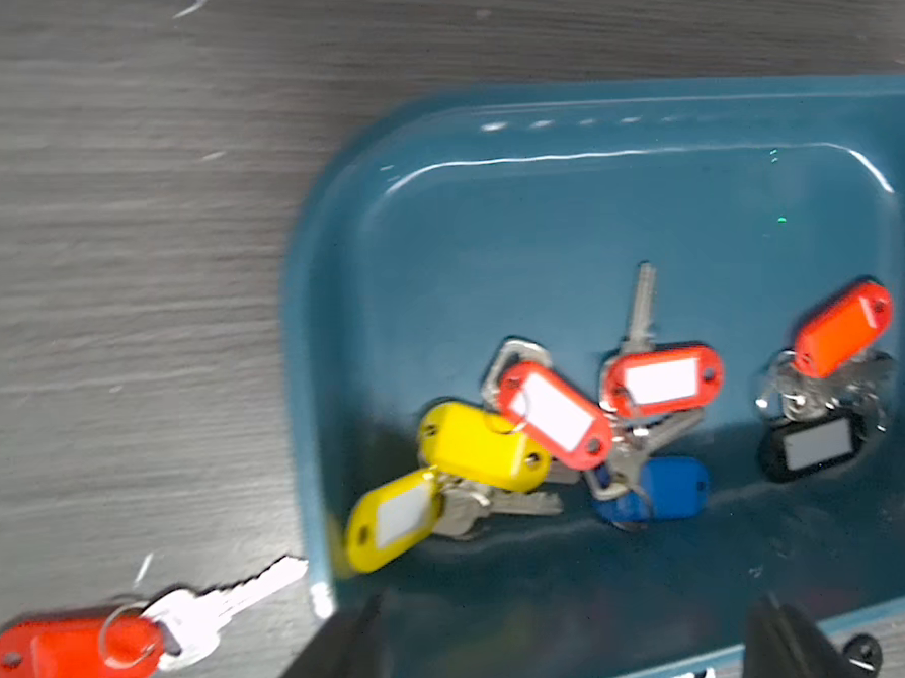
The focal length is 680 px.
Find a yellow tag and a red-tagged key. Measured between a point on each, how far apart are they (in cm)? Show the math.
Yellow tag: at (471, 441), depth ≈ 23.1 cm
Red-tagged key: at (546, 407), depth ≈ 24.0 cm
Gap in the image plane ≈ 2.7 cm
Depth gap = 24.0 - 23.1 = 0.9 cm
Distance = sqrt(gap in the image plane^2 + depth gap^2) = sqrt(2.7^2 + 0.9^2) = 2.8 cm
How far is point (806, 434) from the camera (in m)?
0.276
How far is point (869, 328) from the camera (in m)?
0.276
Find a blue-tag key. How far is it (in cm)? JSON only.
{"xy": [673, 492], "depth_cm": 25.9}
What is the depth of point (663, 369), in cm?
25.2
